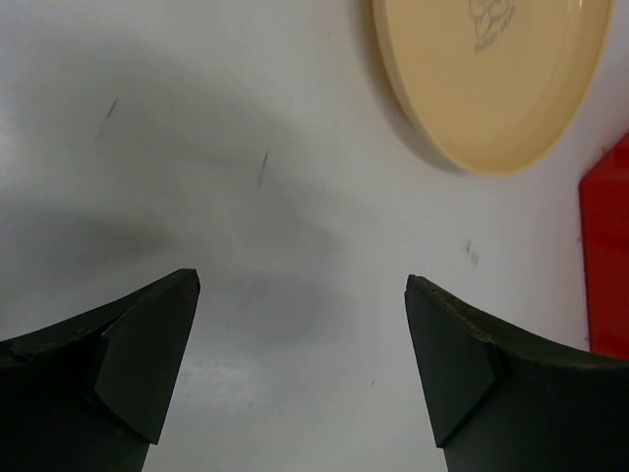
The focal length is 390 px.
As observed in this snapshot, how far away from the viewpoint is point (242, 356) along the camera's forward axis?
7.54 inches

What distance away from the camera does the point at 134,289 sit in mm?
156

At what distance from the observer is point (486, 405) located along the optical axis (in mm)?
79

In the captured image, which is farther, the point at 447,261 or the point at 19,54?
the point at 447,261

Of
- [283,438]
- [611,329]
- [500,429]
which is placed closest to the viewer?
[500,429]

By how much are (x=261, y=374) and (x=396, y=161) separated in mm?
136

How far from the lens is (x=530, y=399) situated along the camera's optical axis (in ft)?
0.21

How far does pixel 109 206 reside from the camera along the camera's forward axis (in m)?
0.14

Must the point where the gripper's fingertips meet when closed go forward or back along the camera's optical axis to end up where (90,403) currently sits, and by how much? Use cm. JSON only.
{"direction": "back", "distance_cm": 6.8}

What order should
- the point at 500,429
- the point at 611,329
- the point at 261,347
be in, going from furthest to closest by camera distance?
the point at 611,329 > the point at 261,347 > the point at 500,429

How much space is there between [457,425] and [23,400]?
0.09 m

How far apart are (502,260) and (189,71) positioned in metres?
0.26

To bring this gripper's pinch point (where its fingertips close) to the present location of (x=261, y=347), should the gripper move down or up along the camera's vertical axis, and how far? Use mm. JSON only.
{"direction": "down", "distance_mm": 38}

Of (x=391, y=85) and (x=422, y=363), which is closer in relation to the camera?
(x=422, y=363)

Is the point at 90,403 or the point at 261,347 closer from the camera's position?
the point at 90,403

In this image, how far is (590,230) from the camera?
0.36m

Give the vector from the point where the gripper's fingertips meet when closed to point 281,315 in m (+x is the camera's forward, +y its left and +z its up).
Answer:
(0.049, 0.011, -0.022)

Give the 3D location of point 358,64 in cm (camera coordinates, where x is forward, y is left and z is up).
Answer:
(19.0, -2.2, 8.7)

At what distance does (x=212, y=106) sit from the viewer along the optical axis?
0.16m

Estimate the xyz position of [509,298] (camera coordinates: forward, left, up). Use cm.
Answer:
(31.9, -16.2, -4.9)

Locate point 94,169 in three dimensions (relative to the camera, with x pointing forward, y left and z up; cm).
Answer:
(14.0, 8.0, 2.6)

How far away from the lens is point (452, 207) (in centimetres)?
25.3

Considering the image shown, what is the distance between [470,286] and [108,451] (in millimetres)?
254

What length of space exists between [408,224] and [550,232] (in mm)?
180

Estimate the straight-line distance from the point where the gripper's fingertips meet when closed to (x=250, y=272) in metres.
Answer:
0.04

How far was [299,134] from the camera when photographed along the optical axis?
180mm

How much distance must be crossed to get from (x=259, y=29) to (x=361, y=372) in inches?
7.72
